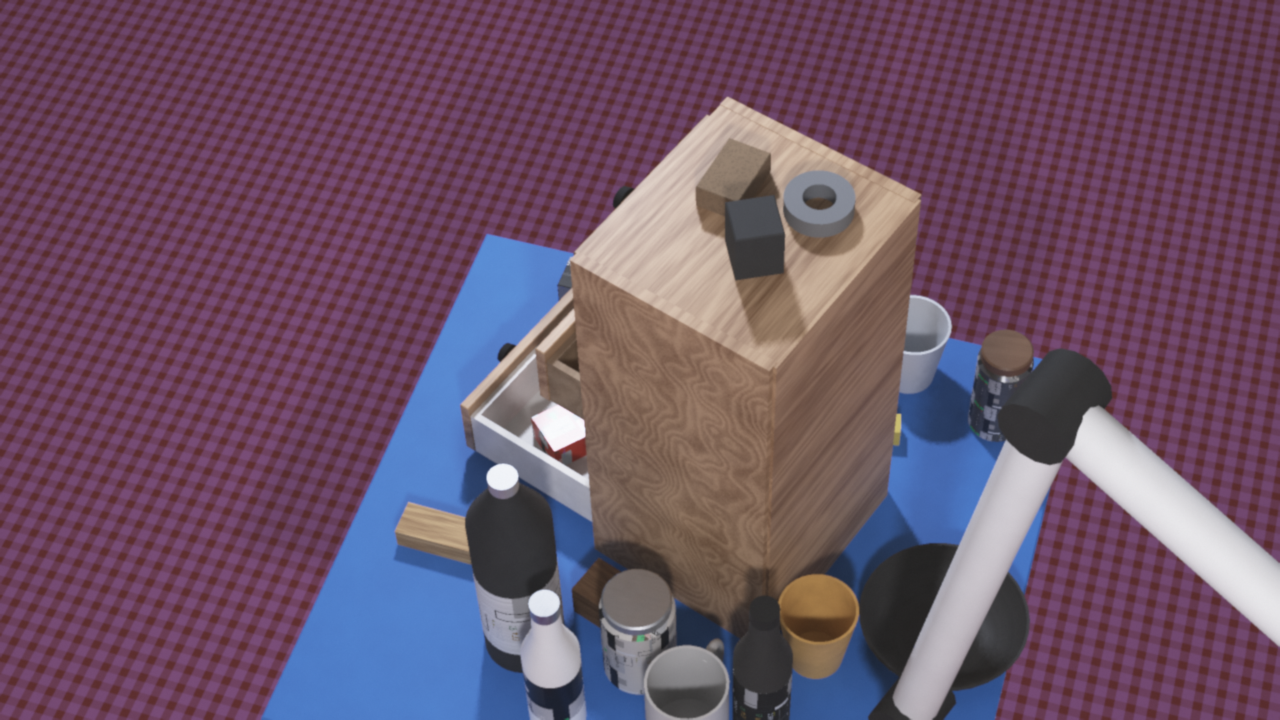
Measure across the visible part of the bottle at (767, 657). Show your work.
Physical span ≈ 5.8 cm
Edges: (733, 657), (792, 658)
Span in the image = √((792 - 733)² + (658 - 657)²) = 59 px
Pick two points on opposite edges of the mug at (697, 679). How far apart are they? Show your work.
Physical span ≈ 8.6 cm
Edges: (644, 679), (728, 679)
Span in the image = 728 - 644 = 84 px
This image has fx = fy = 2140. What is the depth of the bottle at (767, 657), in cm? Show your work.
Distance from the camera = focal length · physical span / span in the image = 2140 · 5.8 / 59 = 210.4 cm
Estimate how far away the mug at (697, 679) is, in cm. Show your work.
Distance from the camera = focal length · physical span / span in the image = 2140 · 8.6 / 84 = 219.1 cm
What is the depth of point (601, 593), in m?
2.29
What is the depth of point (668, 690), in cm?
224.0
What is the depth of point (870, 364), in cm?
212.9
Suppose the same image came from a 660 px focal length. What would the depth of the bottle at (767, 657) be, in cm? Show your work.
Distance from the camera = focal length · physical span / span in the image = 660 · 5.8 / 59 = 64.9 cm
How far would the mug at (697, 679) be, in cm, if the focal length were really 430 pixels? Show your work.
Distance from the camera = focal length · physical span / span in the image = 430 · 8.6 / 84 = 44.0 cm
